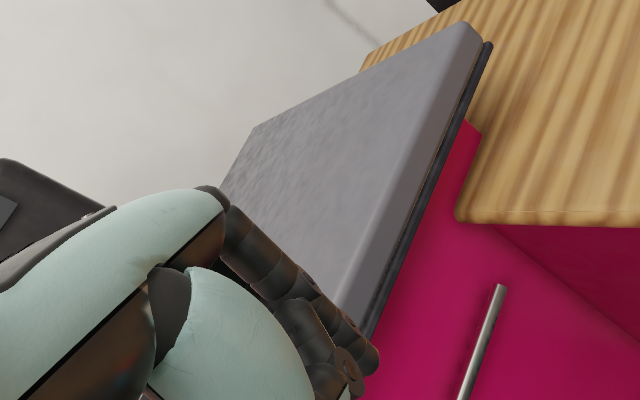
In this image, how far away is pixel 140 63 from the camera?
156.7 cm

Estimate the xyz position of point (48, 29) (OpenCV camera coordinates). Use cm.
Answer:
(-90.7, -56.9, 143.3)

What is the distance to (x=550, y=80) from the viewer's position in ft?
2.275

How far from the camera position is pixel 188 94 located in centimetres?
164.6

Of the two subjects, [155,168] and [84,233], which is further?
[155,168]

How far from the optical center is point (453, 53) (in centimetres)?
63.4

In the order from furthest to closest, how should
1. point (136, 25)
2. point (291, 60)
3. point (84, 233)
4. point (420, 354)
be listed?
point (291, 60)
point (136, 25)
point (420, 354)
point (84, 233)

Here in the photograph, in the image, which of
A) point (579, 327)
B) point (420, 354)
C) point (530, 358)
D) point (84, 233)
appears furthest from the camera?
point (579, 327)

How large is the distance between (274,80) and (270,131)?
659mm

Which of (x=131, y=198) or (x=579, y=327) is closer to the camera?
(x=579, y=327)

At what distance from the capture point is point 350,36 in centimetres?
200.7

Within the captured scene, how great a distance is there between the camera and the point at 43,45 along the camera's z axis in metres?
1.425

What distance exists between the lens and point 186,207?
9.8 centimetres

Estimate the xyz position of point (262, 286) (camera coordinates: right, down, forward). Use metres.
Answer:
(-0.017, 0.026, 0.127)

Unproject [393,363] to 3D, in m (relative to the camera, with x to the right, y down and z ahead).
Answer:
(0.112, 0.248, 0.652)

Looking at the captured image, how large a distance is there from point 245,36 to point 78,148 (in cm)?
77.6

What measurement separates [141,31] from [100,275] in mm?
1745

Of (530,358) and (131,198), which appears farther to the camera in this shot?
(131,198)

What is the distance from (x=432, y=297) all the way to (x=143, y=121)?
1.282 metres

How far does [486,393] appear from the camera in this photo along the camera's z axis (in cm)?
74.5

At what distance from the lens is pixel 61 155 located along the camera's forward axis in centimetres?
144.1

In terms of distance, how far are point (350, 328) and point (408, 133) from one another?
0.495m

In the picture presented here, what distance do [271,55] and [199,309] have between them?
1.860 metres
